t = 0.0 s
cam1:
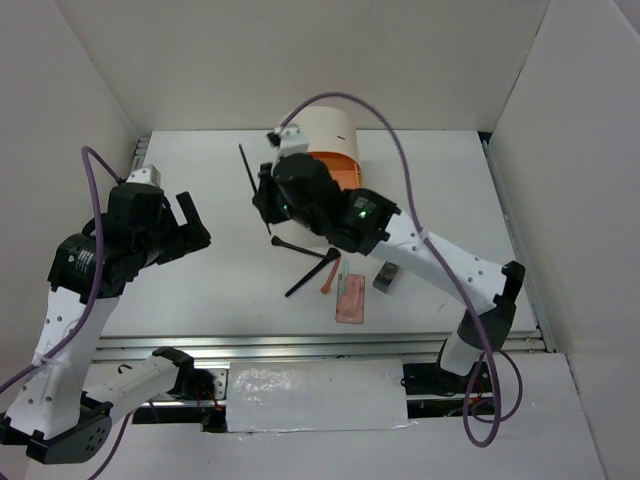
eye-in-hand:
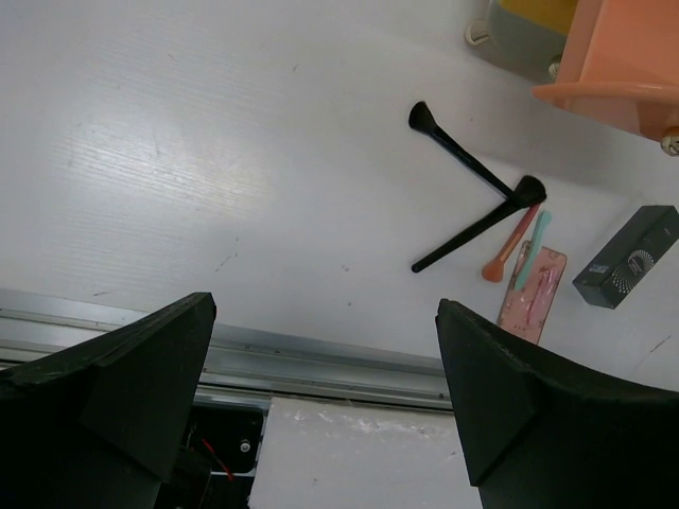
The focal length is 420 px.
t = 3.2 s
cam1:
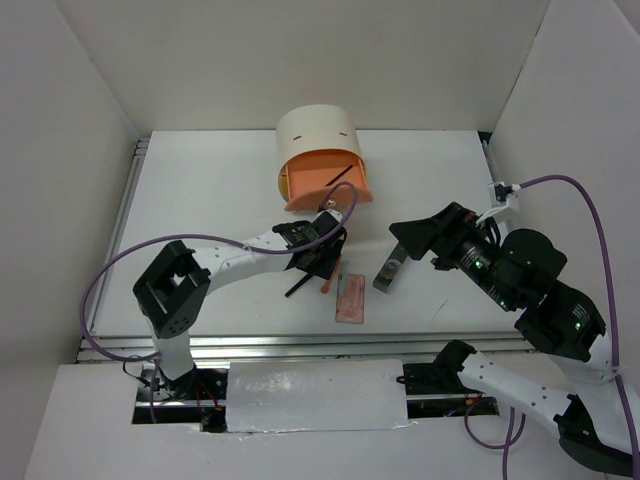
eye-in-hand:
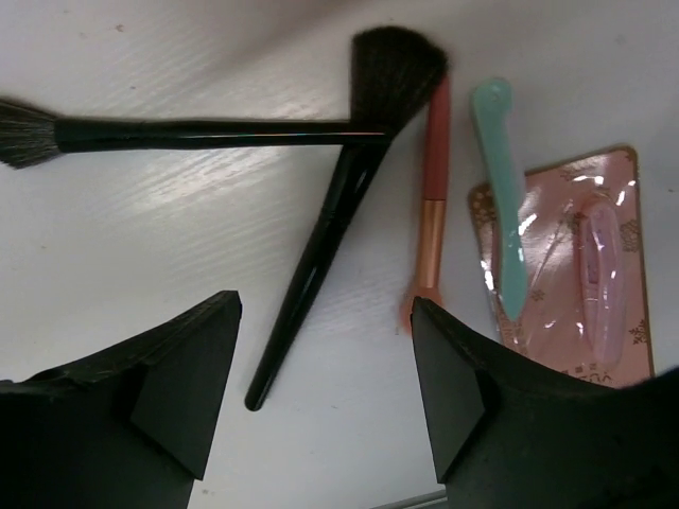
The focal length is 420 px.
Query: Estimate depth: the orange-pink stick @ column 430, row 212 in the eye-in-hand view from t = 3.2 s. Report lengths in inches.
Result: Around 7.1 inches.
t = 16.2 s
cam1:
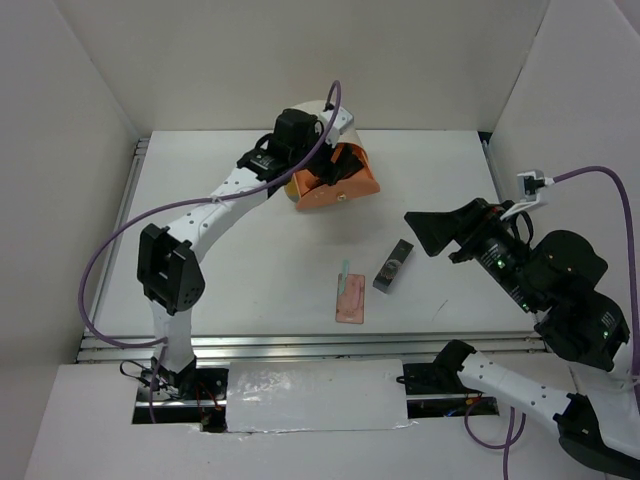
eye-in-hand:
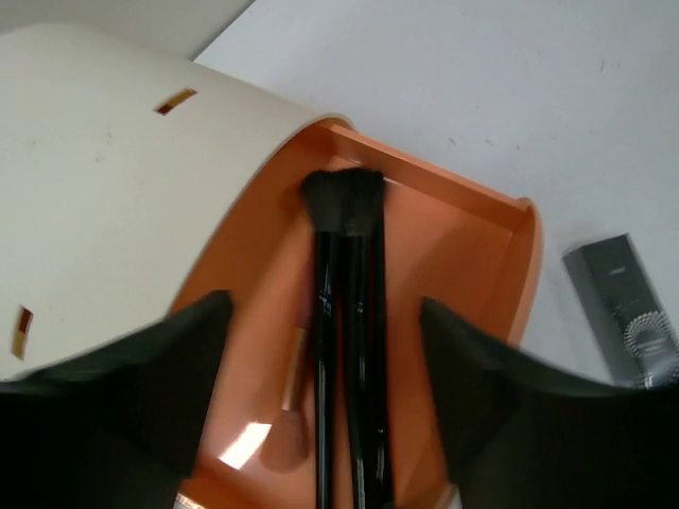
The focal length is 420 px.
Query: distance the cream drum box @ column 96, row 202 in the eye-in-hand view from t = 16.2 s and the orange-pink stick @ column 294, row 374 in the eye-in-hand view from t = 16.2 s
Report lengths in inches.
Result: Around 4.5 inches.
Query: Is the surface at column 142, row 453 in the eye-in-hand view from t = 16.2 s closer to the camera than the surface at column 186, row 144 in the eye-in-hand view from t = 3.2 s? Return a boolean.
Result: True
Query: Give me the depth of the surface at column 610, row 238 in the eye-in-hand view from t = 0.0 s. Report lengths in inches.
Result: Around 21.4 inches.
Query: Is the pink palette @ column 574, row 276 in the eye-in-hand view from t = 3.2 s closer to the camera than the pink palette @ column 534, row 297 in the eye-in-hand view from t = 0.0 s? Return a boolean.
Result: True
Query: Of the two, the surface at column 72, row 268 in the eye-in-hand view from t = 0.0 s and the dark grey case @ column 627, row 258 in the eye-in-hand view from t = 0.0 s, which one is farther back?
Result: The dark grey case @ column 627, row 258 in the eye-in-hand view from t = 0.0 s.
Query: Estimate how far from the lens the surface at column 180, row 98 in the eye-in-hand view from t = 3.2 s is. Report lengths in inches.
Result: Around 6.9 inches.
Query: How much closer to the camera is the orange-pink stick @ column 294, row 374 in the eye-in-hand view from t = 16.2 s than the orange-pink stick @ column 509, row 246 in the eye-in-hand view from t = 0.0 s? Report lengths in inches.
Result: 11.8 inches.
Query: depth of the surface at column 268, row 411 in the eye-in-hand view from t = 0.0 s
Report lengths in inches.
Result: Around 17.7 inches.
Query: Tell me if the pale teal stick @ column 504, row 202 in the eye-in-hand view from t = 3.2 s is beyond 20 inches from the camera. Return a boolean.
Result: False
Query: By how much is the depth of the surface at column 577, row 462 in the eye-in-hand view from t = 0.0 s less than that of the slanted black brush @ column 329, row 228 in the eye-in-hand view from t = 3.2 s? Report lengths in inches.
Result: 4.8 inches.
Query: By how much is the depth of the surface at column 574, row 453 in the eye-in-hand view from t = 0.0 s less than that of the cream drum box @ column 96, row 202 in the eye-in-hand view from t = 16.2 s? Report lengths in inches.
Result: 3.8 inches.
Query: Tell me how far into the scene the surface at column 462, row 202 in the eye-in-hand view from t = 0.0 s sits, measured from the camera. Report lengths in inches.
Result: Around 19.0 inches.
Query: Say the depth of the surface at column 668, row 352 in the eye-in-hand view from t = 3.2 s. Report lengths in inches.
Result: Around 8.1 inches.
